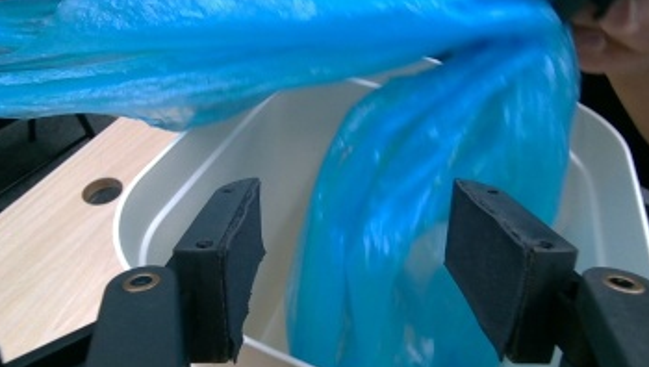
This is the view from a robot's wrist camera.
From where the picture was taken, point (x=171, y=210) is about 0.157 meters away.
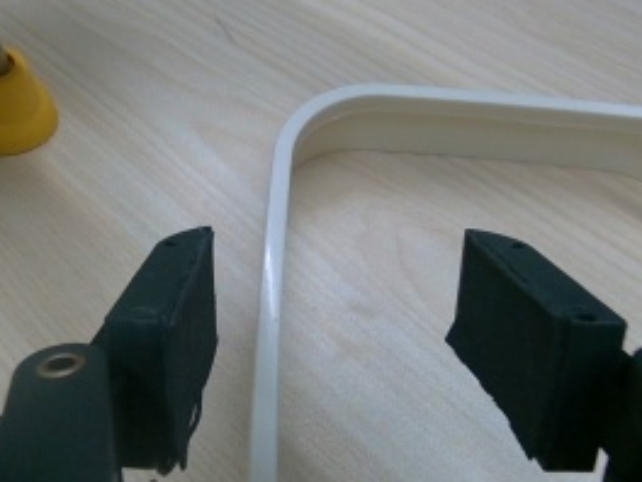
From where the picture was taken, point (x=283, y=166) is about 0.161 meters away.
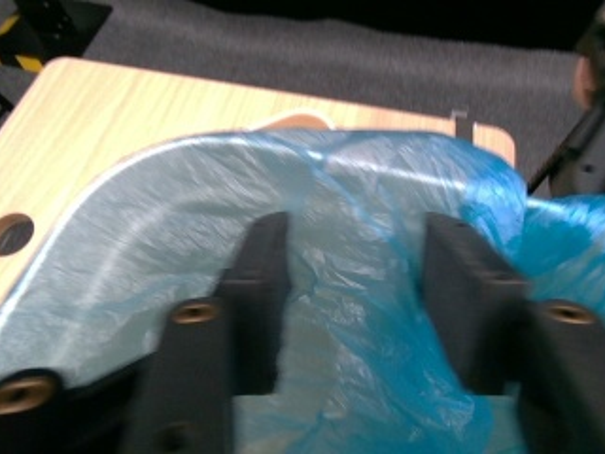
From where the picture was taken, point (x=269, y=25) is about 1.416 meters away.
